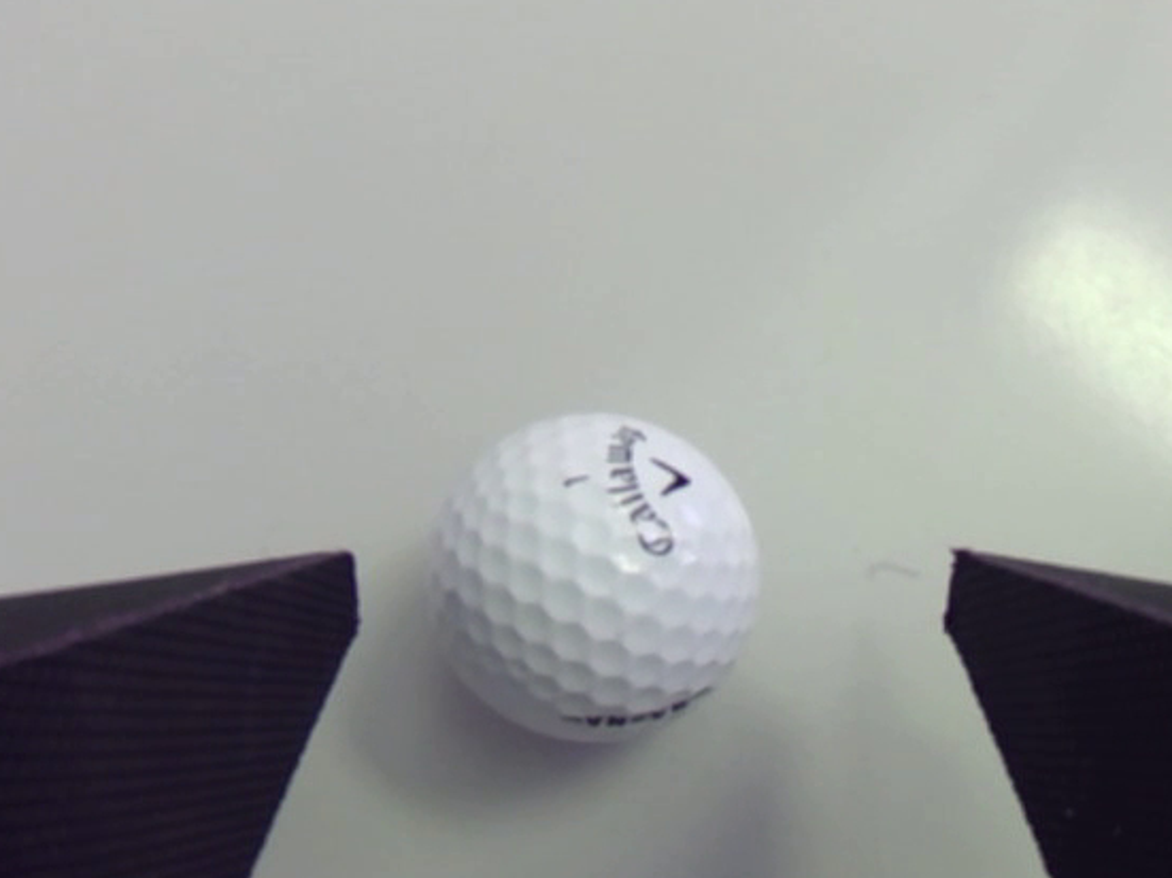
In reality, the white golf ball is 0.040 metres wide.
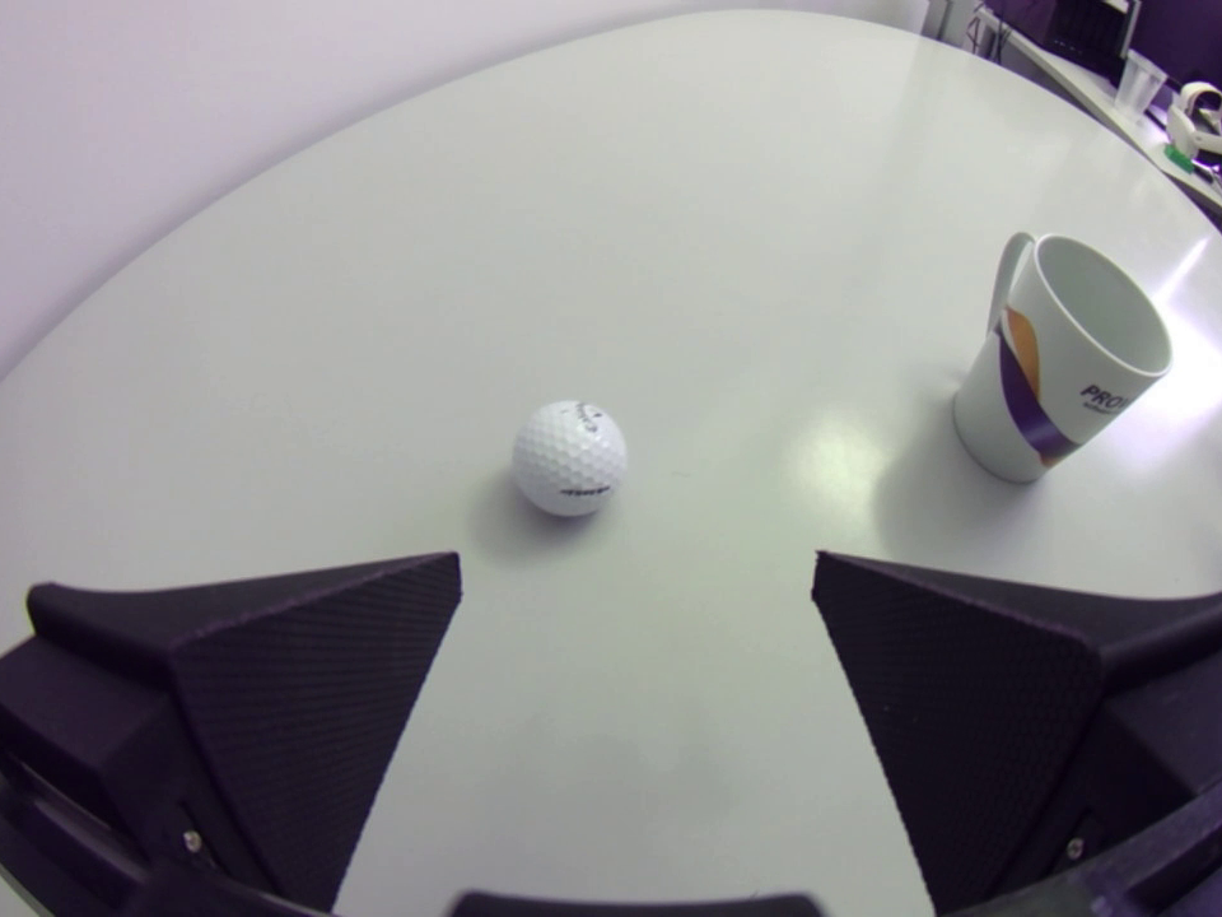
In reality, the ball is 0.042 metres wide.
